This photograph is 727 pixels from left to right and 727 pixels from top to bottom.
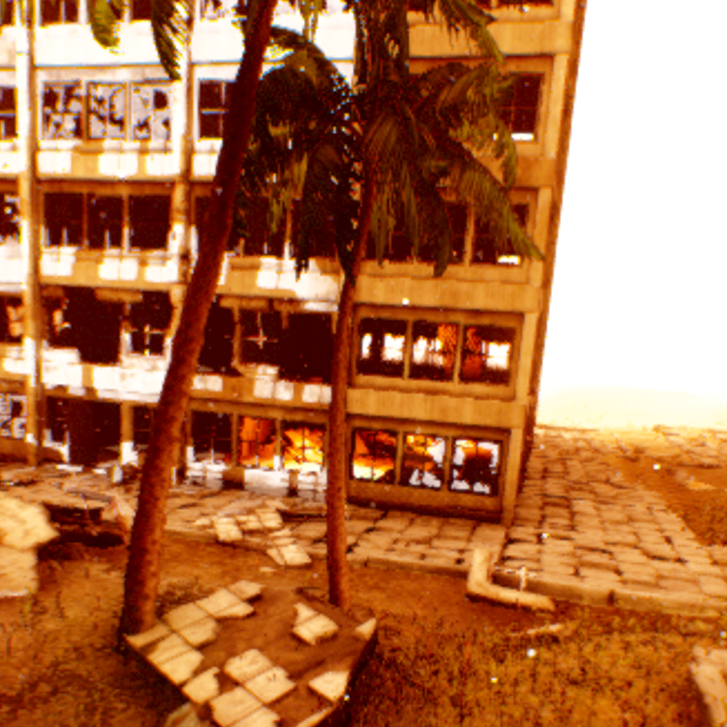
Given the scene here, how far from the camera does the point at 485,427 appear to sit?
63.3ft

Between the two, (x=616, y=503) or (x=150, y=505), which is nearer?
(x=150, y=505)

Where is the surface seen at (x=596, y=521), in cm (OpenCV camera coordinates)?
(672, 462, 2002)

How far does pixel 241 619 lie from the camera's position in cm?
957

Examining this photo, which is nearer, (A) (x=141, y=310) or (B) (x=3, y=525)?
(B) (x=3, y=525)

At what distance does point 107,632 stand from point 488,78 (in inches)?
345

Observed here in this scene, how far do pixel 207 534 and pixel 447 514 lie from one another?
7053mm

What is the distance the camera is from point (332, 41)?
66.4 feet

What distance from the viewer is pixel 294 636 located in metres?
9.09

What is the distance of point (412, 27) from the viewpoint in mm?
19861

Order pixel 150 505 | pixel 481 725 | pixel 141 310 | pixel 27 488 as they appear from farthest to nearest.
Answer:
pixel 141 310, pixel 27 488, pixel 150 505, pixel 481 725

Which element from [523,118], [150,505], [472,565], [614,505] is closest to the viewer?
[150,505]

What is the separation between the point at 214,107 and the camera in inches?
1020

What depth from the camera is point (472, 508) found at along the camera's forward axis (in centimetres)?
1936

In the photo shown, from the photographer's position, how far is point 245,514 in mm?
17275

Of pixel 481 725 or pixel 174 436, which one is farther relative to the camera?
pixel 174 436

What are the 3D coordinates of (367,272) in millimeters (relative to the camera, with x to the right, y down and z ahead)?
(112, -2277, 20119)

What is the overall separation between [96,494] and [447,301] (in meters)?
10.2

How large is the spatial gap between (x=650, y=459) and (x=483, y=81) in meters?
29.2

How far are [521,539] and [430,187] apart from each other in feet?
34.2

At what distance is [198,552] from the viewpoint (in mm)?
14800

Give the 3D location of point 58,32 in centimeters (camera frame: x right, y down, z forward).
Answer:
(-867, -909, 2241)

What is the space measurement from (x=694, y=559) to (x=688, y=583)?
2372 millimetres
